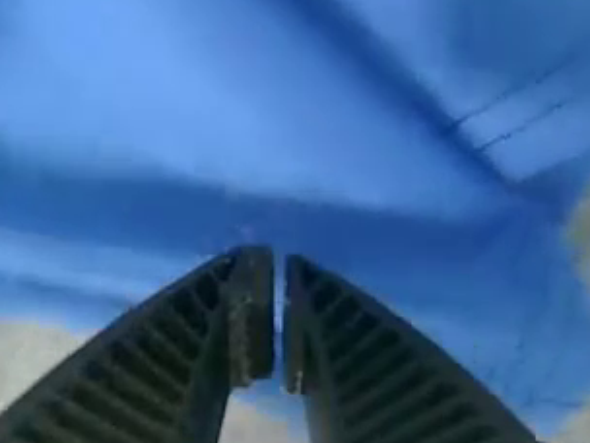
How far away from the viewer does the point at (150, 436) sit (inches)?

3.8in

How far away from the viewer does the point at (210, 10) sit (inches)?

6.1in

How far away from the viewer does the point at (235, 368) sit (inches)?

4.8in

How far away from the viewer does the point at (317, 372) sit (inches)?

4.3in

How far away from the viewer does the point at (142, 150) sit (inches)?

6.9in

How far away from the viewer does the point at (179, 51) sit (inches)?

6.3in

